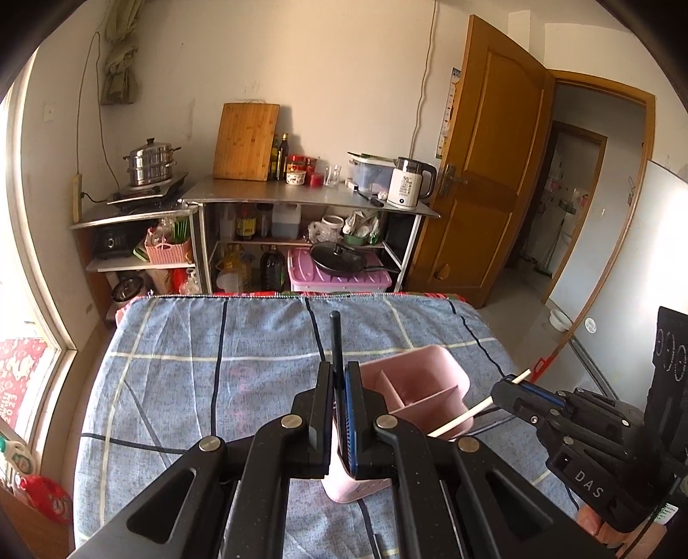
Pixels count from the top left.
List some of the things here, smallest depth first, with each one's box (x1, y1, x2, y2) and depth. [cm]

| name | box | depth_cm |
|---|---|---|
| pink plastic storage bin | [322, 345, 473, 503] | 29.1 |
| pink plastic basket | [145, 238, 193, 264] | 100.2 |
| white electric kettle | [387, 157, 437, 209] | 110.1 |
| brown wooden door | [407, 15, 555, 308] | 110.9 |
| wooden cutting board | [213, 103, 280, 181] | 112.1 |
| clear plastic container | [350, 156, 395, 194] | 127.3 |
| clear plastic container | [216, 203, 236, 241] | 127.7 |
| pink plastic storage box | [288, 248, 392, 293] | 133.8 |
| black frying pan | [310, 242, 398, 277] | 134.4 |
| clear plastic container | [257, 203, 273, 238] | 136.4 |
| clear plastic container | [272, 204, 301, 240] | 139.5 |

